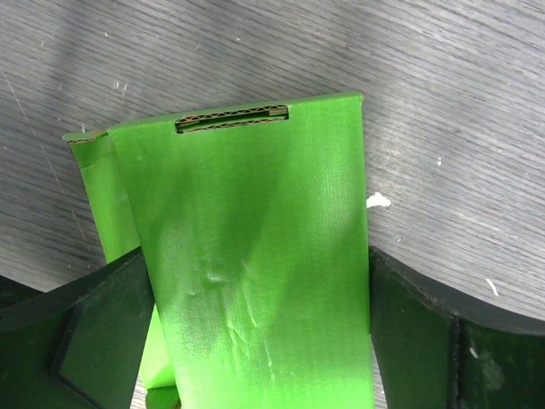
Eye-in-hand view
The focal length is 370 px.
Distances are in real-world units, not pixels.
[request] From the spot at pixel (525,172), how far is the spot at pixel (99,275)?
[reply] Roughly 15.5 centimetres.
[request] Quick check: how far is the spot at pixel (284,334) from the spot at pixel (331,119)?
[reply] Roughly 7.5 centimetres.
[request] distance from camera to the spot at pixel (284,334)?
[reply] Roughly 13.0 centimetres.
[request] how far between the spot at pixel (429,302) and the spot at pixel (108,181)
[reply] Roughly 11.9 centimetres.
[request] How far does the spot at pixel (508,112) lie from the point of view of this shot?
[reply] Roughly 13.4 centimetres.
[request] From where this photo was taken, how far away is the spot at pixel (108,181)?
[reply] Roughly 14.2 centimetres.
